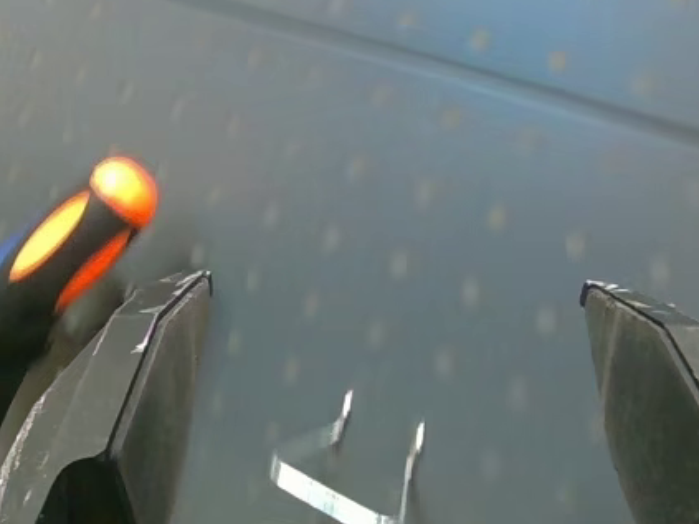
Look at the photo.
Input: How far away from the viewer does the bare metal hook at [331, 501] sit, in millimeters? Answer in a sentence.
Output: The bare metal hook at [331, 501] has a depth from the camera of 234 millimeters.
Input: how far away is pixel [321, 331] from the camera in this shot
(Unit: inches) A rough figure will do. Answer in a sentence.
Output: Pixel [321, 331] appears at a camera distance of 9 inches.
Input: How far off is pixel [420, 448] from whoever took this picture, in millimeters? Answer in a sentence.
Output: Pixel [420, 448] sits 220 millimeters from the camera.
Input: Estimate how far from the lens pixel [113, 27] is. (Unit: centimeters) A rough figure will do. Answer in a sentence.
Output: Pixel [113, 27] is at a depth of 26 centimeters.
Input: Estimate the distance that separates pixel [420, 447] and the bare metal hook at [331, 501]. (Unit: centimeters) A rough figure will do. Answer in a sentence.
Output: distance from pixel [420, 447] to the bare metal hook at [331, 501] is roughly 4 centimeters
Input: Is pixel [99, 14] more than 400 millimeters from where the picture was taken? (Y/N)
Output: N
